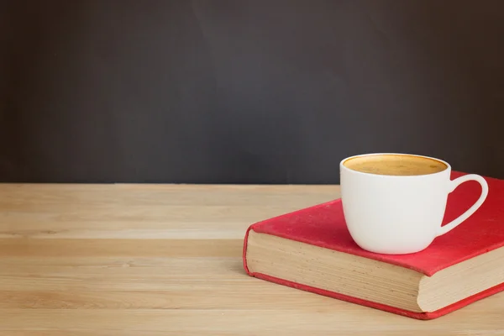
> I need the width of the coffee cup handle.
About 25 millimeters.
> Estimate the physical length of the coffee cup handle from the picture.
About 55 millimeters.
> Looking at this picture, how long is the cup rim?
About 83 millimeters.
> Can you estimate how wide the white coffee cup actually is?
About 73 millimeters.
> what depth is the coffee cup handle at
About 870 millimeters.
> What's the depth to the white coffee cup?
About 827 millimeters.
